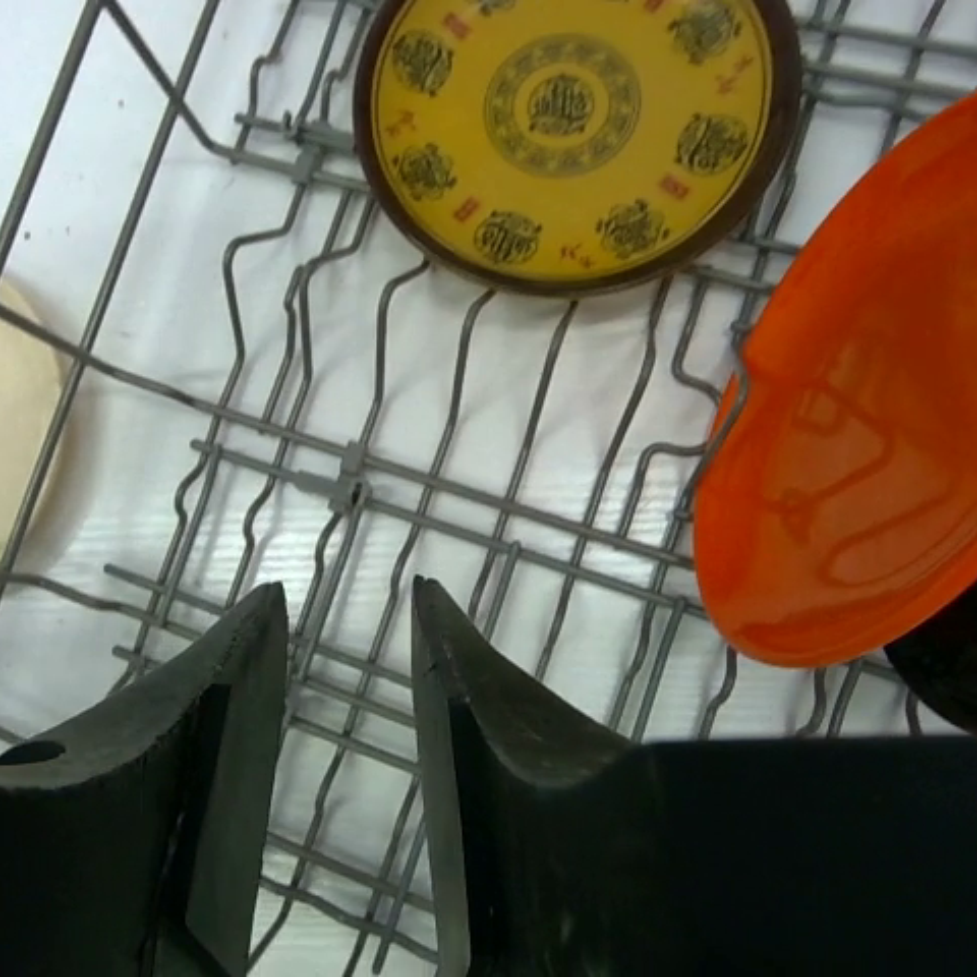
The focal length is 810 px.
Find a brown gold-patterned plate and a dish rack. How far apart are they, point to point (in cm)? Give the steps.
Brown gold-patterned plate: pixel (560, 147), depth ~ 27.9 cm
Dish rack: pixel (546, 509), depth ~ 28.8 cm
Gap across the image ~ 12.6 cm
Depth gap = 28.8 - 27.9 = 0.9 cm
Straight-line distance = sqrt(gap across the image**2 + depth gap**2) = sqrt(12.6**2 + 0.9**2) = 12.6 cm
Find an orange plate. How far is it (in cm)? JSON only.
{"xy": [857, 497], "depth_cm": 20.9}
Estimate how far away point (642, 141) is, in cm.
27.3
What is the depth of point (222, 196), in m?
0.32
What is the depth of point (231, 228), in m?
0.32
